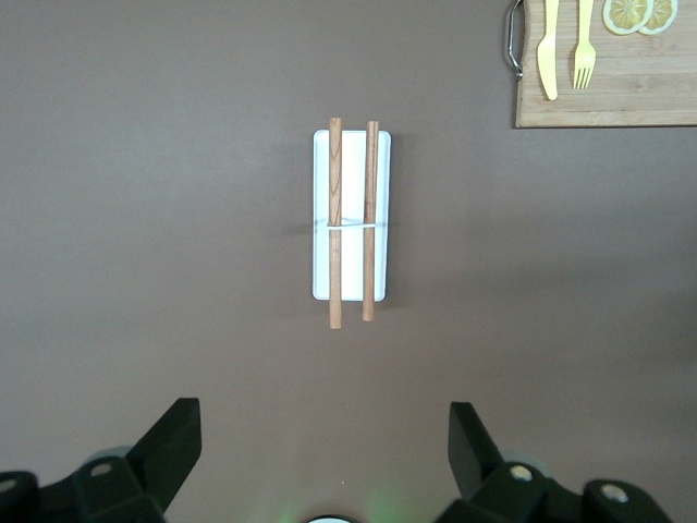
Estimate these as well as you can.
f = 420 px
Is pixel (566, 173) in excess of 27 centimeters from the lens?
yep
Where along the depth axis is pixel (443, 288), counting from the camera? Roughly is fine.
63 centimeters
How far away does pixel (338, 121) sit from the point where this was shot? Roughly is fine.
46 centimeters
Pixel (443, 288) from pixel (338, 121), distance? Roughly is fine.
29 centimeters
